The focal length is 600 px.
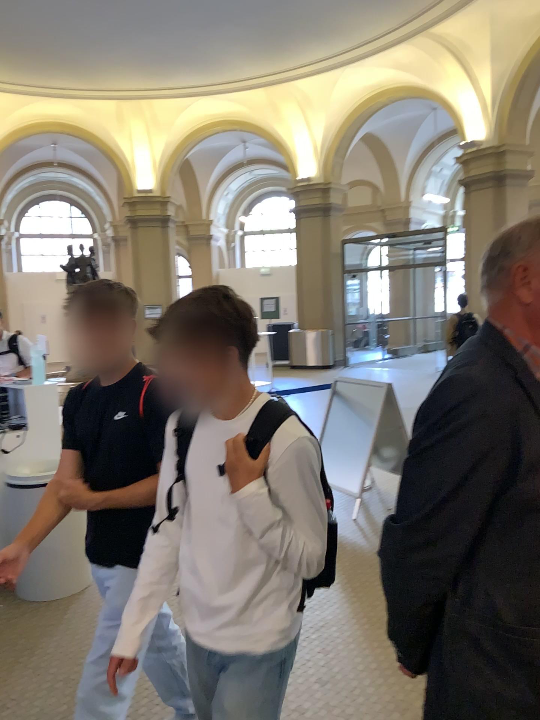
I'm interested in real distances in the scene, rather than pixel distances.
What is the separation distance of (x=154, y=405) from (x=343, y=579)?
7.17 ft

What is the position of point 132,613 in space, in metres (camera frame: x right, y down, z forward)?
(-0.35, 0.65, 1.52)

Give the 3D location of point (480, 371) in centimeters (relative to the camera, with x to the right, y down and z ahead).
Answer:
(36, 2, 102)

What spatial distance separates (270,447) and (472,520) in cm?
48

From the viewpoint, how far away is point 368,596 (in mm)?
3221

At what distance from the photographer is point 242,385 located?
1.45 meters

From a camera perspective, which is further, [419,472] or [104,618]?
[104,618]

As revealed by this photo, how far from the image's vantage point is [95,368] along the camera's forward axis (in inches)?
74.5

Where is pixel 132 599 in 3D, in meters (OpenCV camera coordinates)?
(-0.36, 0.63, 1.56)

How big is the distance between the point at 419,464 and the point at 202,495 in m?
0.63

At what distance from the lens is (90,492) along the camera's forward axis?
181 cm

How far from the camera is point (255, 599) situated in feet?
4.62

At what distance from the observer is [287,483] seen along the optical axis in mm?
1337

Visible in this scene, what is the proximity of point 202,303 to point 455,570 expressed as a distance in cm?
74

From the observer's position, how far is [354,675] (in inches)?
102

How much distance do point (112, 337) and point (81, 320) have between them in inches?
4.0

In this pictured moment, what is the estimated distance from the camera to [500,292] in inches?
44.5

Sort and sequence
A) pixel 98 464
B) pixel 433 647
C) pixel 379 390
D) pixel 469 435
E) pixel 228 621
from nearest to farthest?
pixel 469 435 → pixel 433 647 → pixel 228 621 → pixel 98 464 → pixel 379 390

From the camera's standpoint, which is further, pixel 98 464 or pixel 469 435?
pixel 98 464

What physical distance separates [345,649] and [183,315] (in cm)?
213

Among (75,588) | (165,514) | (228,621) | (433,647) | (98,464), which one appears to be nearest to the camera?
(433,647)

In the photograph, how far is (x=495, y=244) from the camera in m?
1.16

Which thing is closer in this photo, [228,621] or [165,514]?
[228,621]
